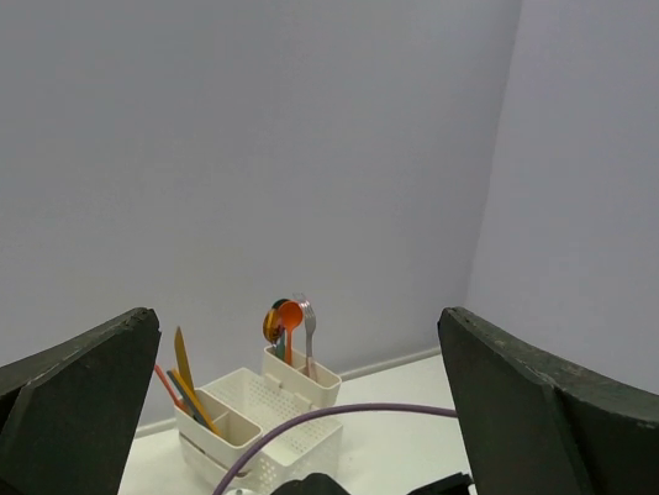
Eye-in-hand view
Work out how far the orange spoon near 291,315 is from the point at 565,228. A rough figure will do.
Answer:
approx. 537mm
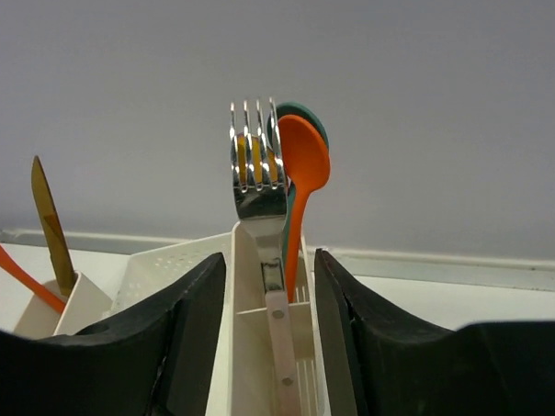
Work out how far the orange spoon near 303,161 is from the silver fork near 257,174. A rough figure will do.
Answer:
approx. 53mm
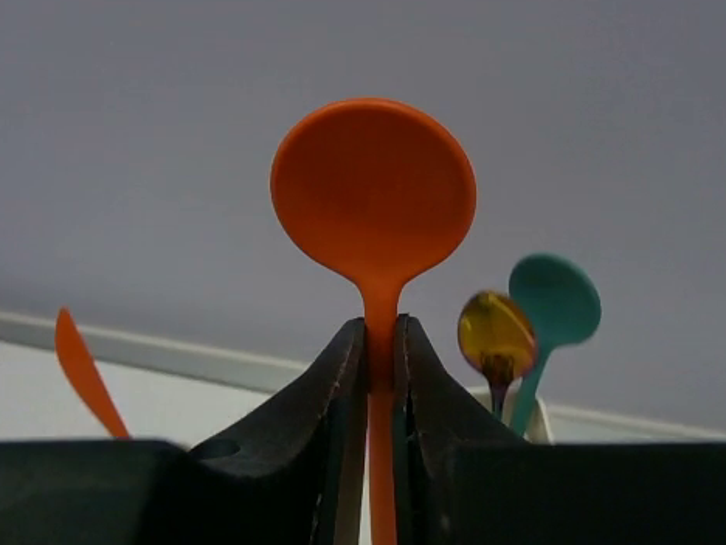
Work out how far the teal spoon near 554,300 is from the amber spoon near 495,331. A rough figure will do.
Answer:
approx. 27mm
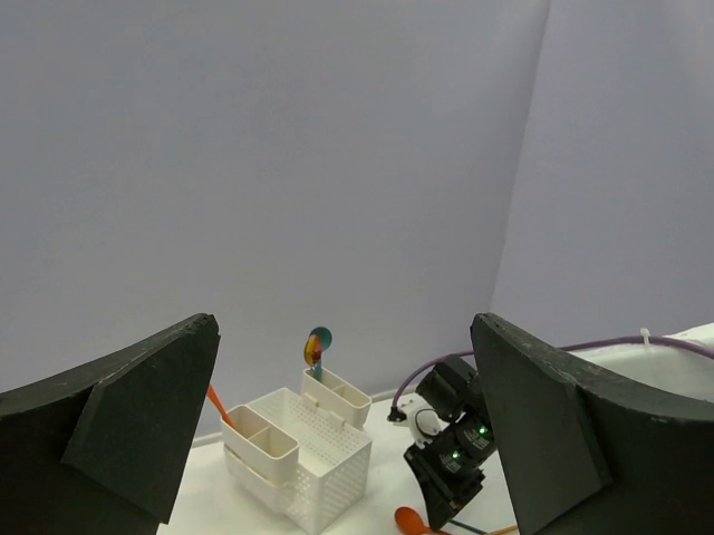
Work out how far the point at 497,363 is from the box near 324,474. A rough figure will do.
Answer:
approx. 506mm
